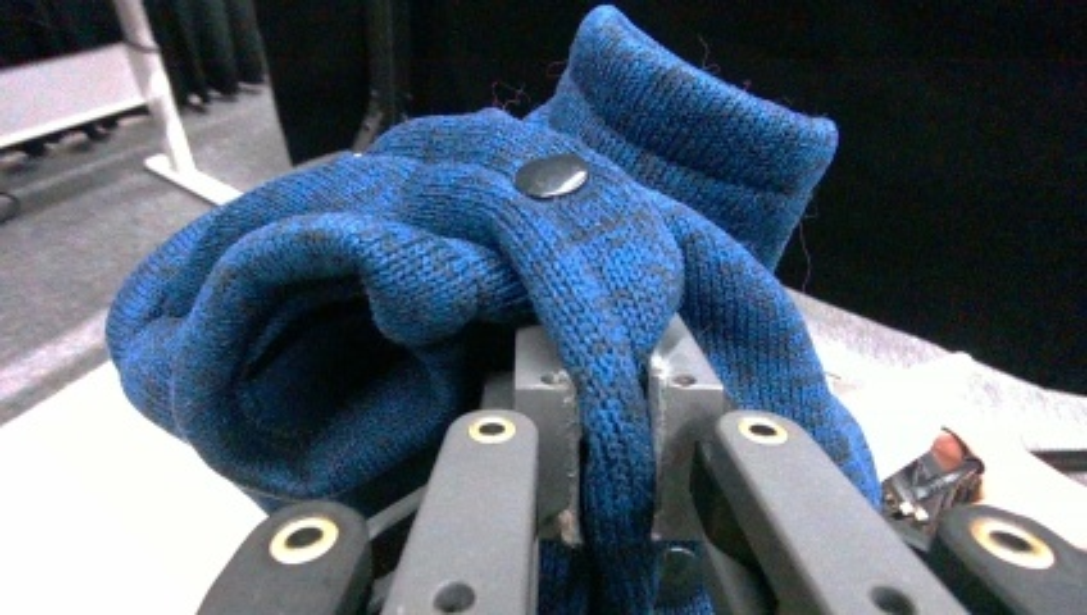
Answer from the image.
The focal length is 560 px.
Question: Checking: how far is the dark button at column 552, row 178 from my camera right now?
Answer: From the viewpoint of this photo, the dark button at column 552, row 178 is 10 centimeters away.

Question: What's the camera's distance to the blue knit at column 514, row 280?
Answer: Along the camera's viewing axis, the blue knit at column 514, row 280 is 9 centimeters out.

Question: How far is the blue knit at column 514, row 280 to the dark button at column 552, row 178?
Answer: The segment joining the blue knit at column 514, row 280 and the dark button at column 552, row 178 has a length of 2 centimeters.

